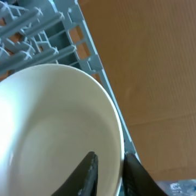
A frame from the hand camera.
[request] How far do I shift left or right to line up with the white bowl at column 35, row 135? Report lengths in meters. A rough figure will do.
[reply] 0.06 m to the left, more or less.
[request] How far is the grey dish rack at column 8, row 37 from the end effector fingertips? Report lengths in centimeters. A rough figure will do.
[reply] I estimate 25 cm.
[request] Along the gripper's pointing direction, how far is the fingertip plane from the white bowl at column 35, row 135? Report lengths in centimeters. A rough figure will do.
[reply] About 5 cm, forward only.
